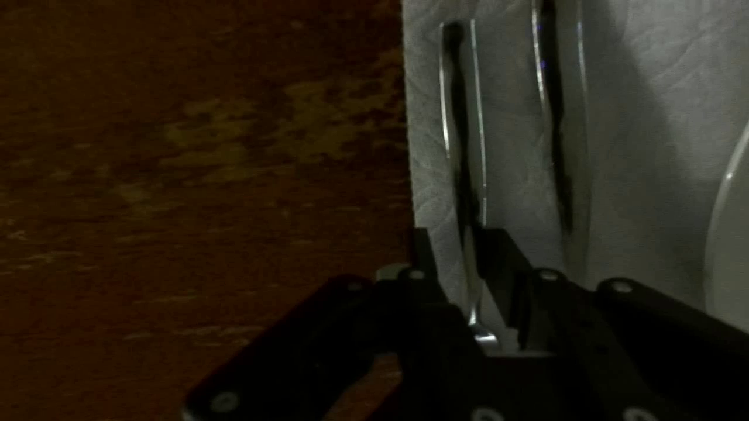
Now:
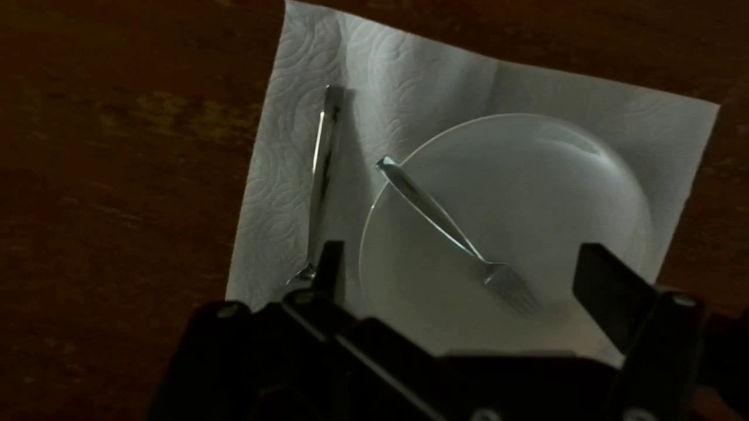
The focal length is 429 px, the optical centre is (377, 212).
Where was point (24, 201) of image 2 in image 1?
[75, 359]
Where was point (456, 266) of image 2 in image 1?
out of view
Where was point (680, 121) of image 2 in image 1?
out of view
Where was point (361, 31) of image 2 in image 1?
out of view
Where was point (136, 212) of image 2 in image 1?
[246, 319]
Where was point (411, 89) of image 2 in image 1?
out of view
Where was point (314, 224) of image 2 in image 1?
[566, 240]
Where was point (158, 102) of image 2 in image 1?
[203, 125]
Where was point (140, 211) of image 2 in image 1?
[251, 316]
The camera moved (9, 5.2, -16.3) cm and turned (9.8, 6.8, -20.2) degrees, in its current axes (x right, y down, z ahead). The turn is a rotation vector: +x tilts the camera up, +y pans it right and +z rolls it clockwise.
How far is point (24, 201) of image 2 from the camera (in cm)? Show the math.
Match in image 1: (75, 359)
Lens distortion: small
Without the rotation = (75, 359) rotated by (-9.8, -6.8, 20.2) degrees = (-83, 319)
Shift in y = 319 - 201 = 118 px
Pixels from centre = 319 - 212 = 107 px
Depth = (focal length * move down - pixels from centre * move ahead) / shift = (429 * 5.2 - 107 * (-16.3)) / 118 = (2230.8 - (-1744.1)) / 118 = 3974.9 / 118 = 33.7 cm
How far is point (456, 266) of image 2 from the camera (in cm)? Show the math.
Match in image 1: out of view, so can't triangulate
Estimated depth ≈ 33.8 cm
